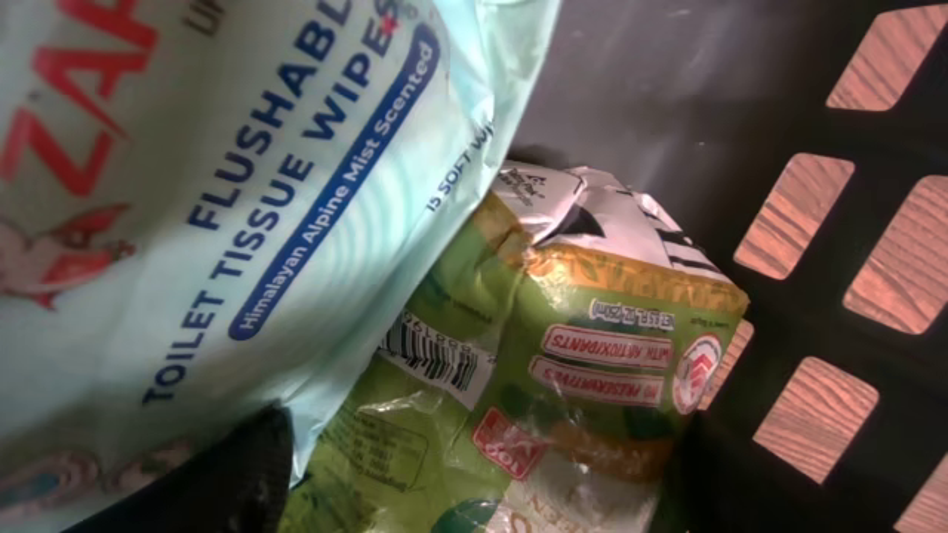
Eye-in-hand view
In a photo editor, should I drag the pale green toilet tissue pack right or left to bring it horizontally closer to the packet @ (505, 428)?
right
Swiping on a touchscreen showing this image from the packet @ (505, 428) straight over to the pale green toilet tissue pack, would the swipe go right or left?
left
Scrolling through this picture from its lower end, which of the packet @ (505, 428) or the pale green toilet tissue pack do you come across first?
the packet
